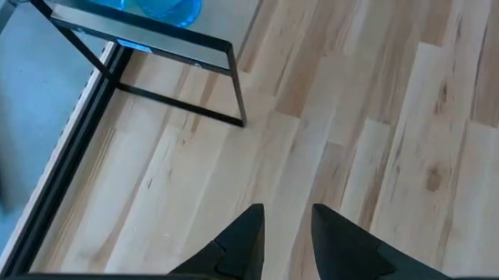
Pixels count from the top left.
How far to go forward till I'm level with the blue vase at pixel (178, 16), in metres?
0.207 metres
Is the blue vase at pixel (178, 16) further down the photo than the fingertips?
no
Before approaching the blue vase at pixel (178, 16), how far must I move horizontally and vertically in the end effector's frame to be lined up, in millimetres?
91 millimetres to the left and 93 millimetres up
